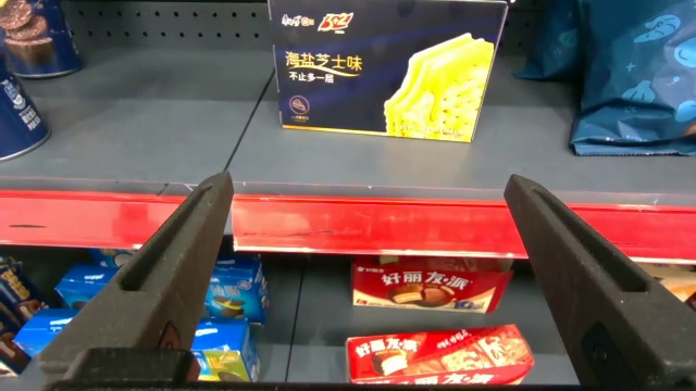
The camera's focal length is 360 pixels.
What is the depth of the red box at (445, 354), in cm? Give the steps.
Real span ≈ 24.7 cm
Endpoints: (347, 354), (531, 354)
Span in the image = 531 − 347 = 184 px
Distance from the camera = focal length × real span / span in the image = 360 × 24.7 / 184 = 48.3 cm
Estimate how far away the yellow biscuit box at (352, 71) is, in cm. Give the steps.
Real span ≈ 18.4 cm
Endpoints: (276, 71), (489, 71)
Span in the image = 489 − 276 = 213 px
Distance from the camera = focal length × real span / span in the image = 360 × 18.4 / 213 = 31.1 cm
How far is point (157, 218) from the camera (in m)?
0.25
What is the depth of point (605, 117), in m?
0.30
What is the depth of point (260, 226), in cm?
25.4
